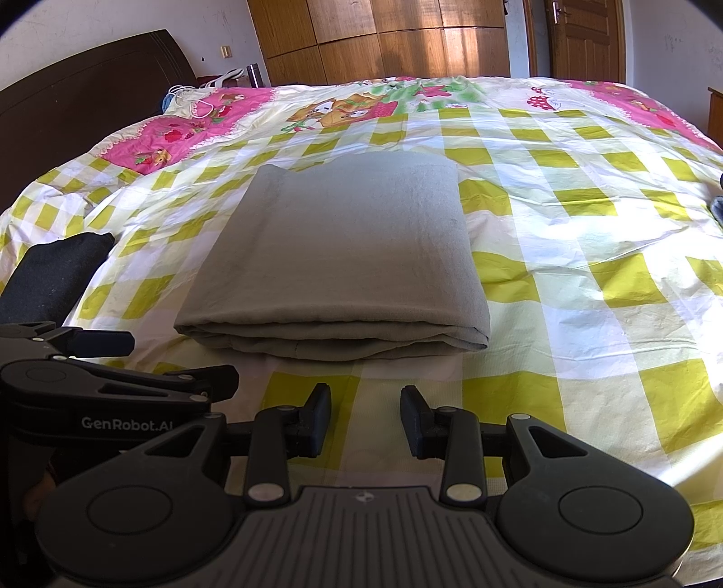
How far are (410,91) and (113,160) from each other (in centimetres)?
80.8

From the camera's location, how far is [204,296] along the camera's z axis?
20.2 cm

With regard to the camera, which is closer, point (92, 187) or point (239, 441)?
point (239, 441)

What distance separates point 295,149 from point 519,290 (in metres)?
0.46

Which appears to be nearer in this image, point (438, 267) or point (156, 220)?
point (438, 267)

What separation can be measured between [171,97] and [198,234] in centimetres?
121.8

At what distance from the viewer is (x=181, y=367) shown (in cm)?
21.2

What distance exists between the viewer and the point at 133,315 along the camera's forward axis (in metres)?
0.28

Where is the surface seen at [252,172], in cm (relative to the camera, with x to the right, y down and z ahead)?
(-17.3, -21.9, 46.7)

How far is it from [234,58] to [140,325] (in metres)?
2.21

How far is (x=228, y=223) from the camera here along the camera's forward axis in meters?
0.26

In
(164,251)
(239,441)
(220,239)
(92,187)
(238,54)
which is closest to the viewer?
(239,441)

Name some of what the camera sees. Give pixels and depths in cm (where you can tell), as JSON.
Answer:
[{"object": "black folded cloth", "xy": [54, 275]}, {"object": "tall wooden wardrobe doors", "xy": [384, 40], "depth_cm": 166.2}, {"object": "dark wooden headboard", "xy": [82, 98]}, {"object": "grey cotton pants", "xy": [343, 253], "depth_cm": 21.8}]

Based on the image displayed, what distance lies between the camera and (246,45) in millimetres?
1656

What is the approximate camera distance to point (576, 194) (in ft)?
0.91

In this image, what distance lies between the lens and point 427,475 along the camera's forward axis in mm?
139

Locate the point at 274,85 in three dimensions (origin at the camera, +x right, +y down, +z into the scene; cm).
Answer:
(-67.0, -170.0, 201.0)

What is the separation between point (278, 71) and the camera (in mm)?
1919
